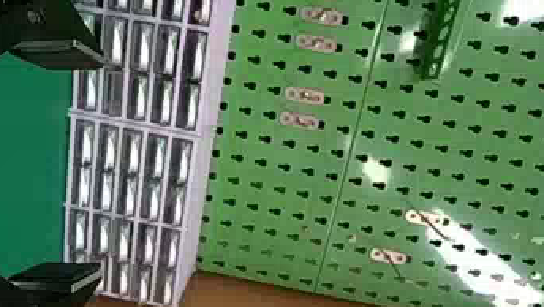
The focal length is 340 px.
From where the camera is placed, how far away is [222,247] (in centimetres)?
77.2

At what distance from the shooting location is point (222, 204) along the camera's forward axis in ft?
2.48

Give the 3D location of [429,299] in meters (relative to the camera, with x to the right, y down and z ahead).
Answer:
(0.357, 0.334, 0.776)

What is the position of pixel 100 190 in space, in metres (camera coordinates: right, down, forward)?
(-0.312, 0.068, 0.602)

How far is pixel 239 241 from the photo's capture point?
768 millimetres

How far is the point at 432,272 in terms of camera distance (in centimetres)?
76.2

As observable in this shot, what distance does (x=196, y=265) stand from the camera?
781 mm

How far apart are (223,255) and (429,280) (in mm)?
466

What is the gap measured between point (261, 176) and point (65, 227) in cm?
39.2

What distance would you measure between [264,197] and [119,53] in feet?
1.32

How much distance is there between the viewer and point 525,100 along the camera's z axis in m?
0.68

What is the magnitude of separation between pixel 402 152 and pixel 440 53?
0.660 ft

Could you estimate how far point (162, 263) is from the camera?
615 millimetres

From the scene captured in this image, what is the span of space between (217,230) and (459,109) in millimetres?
563

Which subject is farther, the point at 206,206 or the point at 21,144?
the point at 206,206

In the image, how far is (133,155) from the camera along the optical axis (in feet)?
1.89

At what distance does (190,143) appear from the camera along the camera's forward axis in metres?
0.57

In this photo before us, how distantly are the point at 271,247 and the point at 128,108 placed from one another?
42.6cm

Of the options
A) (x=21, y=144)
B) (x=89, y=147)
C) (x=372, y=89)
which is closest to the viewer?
(x=21, y=144)

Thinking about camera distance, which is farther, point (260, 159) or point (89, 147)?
point (260, 159)

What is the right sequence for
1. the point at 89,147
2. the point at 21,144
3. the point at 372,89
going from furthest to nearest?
the point at 372,89, the point at 89,147, the point at 21,144

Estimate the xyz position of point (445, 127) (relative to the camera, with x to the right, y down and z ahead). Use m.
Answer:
(0.345, -0.051, 0.697)

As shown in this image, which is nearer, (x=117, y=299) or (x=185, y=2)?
(x=185, y=2)
